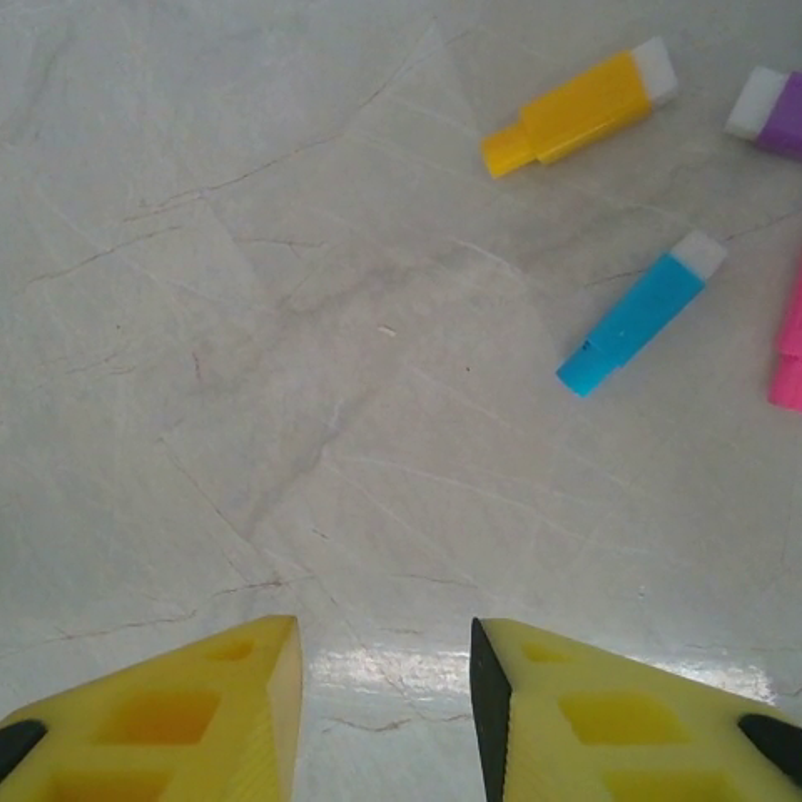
- Compared with the left side of the image, does the right side show less or more of the yellow-orange cap located at (577, 109)?
- more
- To look directly at the yellow-orange cap located at (577, 109), should a person sharing the camera's viewpoint turn left or right?
- right
- Discarding the one that sits higher in the picture, which of the light blue cap located at (635, 318) or the yellow-orange cap located at (577, 109) is kept?
- the light blue cap
